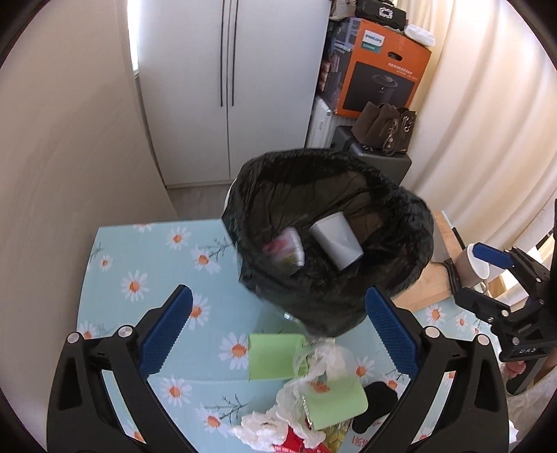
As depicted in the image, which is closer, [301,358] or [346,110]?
[301,358]

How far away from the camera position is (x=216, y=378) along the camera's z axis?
259mm

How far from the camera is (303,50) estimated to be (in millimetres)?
837

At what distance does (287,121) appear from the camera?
1195 millimetres

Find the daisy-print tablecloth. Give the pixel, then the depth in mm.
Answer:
[146, 264], 357 mm

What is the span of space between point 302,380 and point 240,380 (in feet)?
0.31

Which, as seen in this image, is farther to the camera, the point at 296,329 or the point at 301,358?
the point at 296,329

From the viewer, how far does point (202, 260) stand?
1.244 ft

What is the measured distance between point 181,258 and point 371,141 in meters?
0.90

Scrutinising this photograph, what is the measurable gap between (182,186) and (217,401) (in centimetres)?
149.5

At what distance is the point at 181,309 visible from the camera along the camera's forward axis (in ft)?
0.30

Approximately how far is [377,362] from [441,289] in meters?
0.23

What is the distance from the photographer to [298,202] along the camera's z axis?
38.3cm

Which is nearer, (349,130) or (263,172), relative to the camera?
(263,172)

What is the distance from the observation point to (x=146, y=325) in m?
0.07

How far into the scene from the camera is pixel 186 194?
57.01 inches

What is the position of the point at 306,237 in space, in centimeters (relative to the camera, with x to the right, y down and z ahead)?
(5.3, 2.0, 39.2)

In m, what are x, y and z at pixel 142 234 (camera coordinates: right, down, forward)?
(-0.291, 0.016, 0.394)

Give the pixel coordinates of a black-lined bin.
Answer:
[327, 244]
